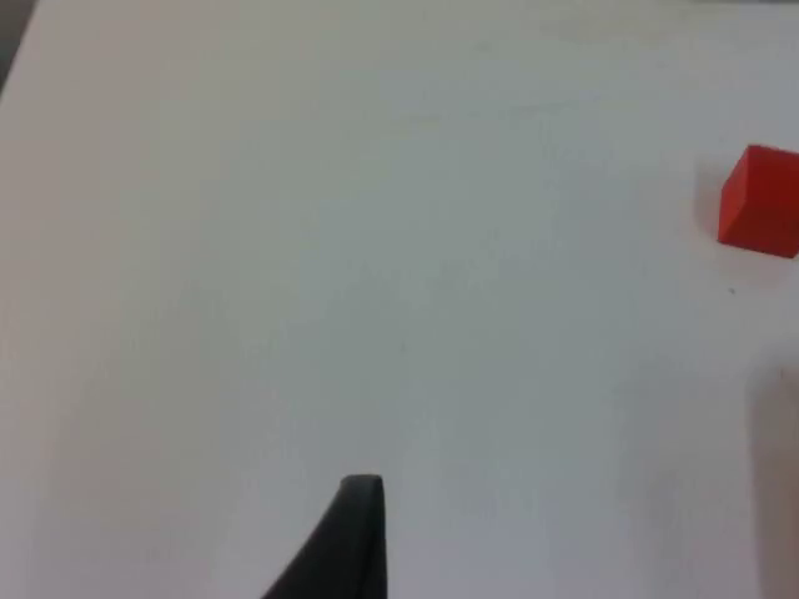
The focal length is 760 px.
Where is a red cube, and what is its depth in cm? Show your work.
Location: (759, 202)
Edges: (757, 250), (763, 146)
Span in the image = √((763 - 757)² + (250 - 146)²) = 104 px
True span ≈ 6.6 cm
Depth = focal length × true span / span in the image = 760 × 6.6 / 104 = 48.2 cm
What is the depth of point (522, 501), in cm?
42.1
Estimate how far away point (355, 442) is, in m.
0.436
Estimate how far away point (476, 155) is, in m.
0.540
